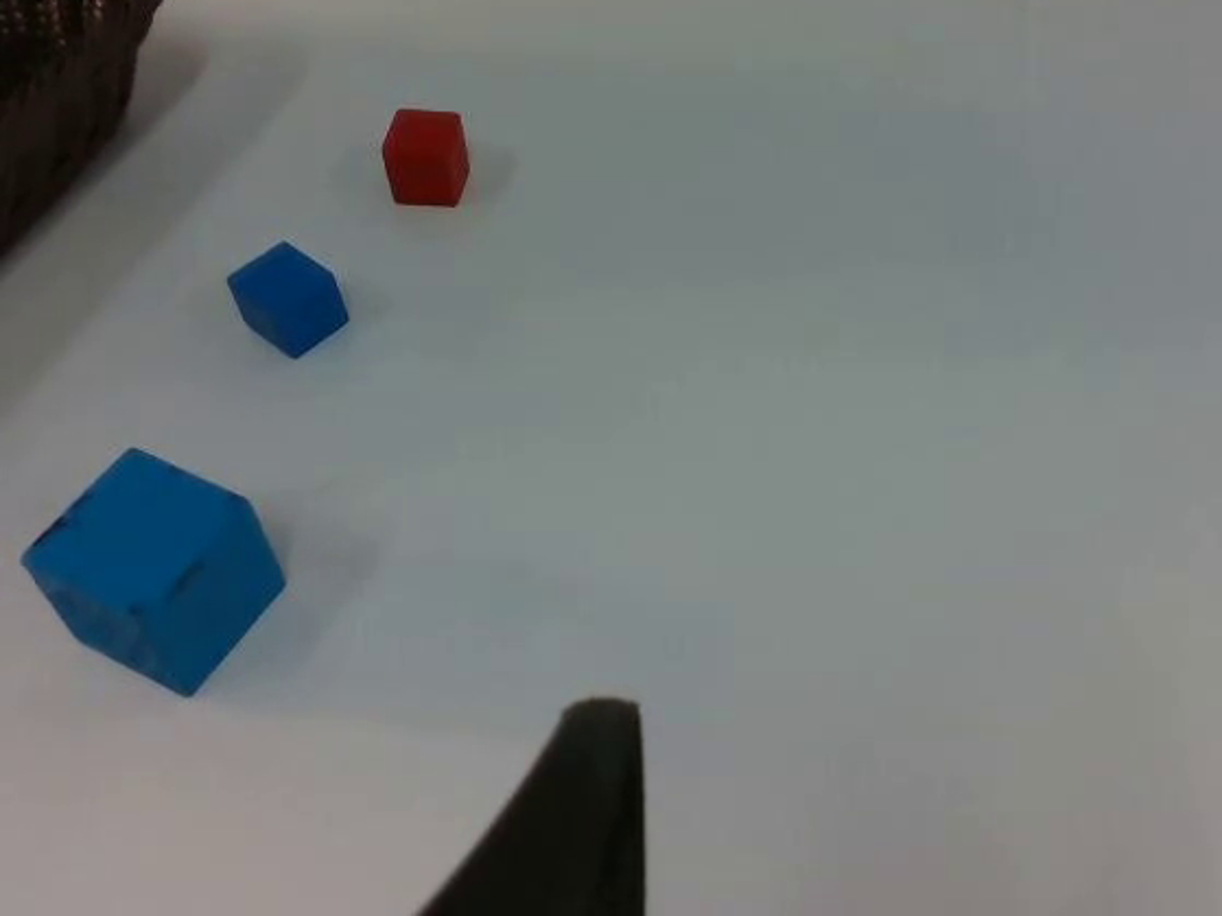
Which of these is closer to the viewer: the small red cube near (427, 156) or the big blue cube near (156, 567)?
the big blue cube
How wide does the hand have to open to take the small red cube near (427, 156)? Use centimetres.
4 cm
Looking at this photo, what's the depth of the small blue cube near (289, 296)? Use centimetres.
52 cm
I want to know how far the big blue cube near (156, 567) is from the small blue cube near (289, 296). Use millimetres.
144 mm
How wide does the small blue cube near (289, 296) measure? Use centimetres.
4 cm
